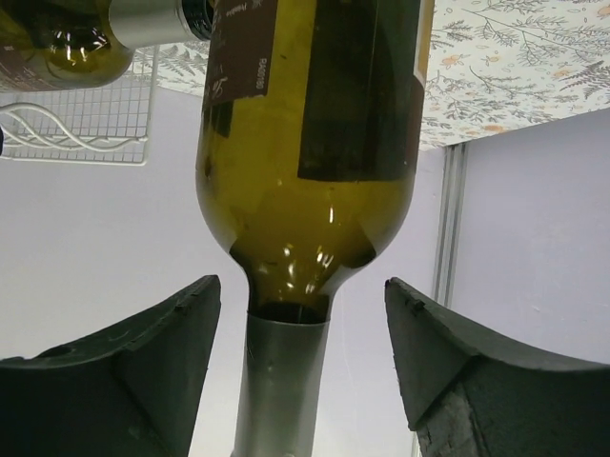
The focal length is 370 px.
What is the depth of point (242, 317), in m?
0.621
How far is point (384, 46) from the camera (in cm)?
10.0
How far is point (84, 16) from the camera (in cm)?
22.7
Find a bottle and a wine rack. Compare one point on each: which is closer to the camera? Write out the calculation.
Bottle: at (315, 94), depth ≈ 9.8 cm
Wine rack: at (83, 126), depth ≈ 52.4 cm
Depths: 9.8 < 52.4
Closer: bottle
